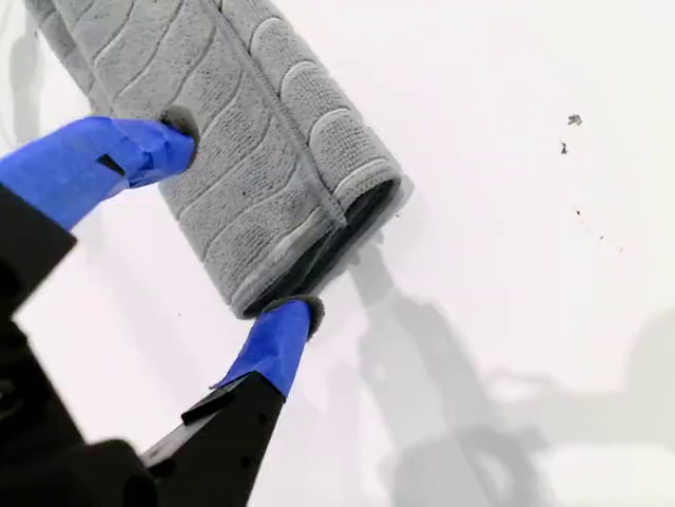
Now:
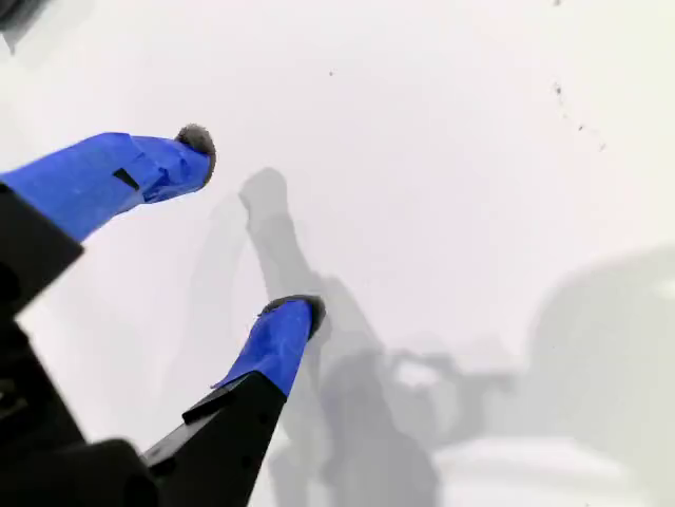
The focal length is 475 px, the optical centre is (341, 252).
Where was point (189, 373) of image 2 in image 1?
[293, 463]
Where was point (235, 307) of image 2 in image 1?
[326, 398]
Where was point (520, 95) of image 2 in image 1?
[528, 201]
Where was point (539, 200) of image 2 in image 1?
[562, 275]
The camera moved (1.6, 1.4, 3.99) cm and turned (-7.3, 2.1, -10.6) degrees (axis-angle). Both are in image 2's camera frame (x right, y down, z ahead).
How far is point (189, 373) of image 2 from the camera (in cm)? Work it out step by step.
Match in image 1: (293, 463)
Lens distortion: small
Without the rotation = (293, 463) rotated by (7.3, -2.1, 10.6) degrees = (247, 382)
Disparity in x = 247 - 189 = 58 px
Pixels from centre = 247 - 341 = -94 px
Depth = (focal length · move right - pixels from centre · move ahead) / disparity = (475 · 1.6 - (-94) · 3.99) / 58 = (760 - (-375.06)) / 58 = 1135.06 / 58 = 19.6 cm
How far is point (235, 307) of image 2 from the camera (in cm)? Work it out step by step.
Match in image 1: (326, 398)
Lens distortion: small
Without the rotation = (326, 398) rotated by (7.3, -2.1, 10.6) degrees = (289, 328)
Disparity in x = 289 - 235 = 54 px
Pixels from centre = 289 - 341 = -52 px
Depth = (focal length · move right - pixels from centre · move ahead) / disparity = (475 · 1.6 - (-52) · 3.99) / 54 = (760 - (-207.48)) / 54 = 967.48 / 54 = 17.9 cm
